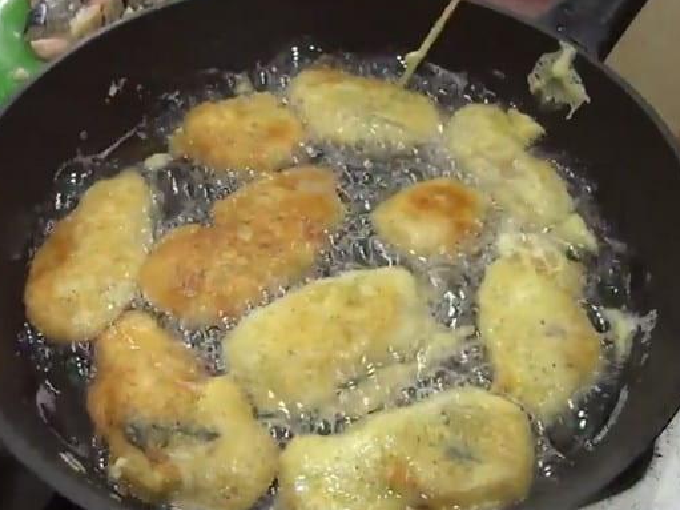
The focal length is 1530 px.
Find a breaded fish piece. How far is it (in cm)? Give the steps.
Pixel: (407, 470)
Endpoints: (277, 505), (532, 438)
Span in pixels = √((532 - 277)² + (505 - 438)²) = 264 px
Actual span ≈ 9.7 cm
Distance from the camera = focal length × actual span / span in pixels = 1530 × 9.7 / 264 = 56.2 cm
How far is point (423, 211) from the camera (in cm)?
63.7
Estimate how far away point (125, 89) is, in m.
0.684
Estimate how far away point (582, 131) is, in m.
0.670
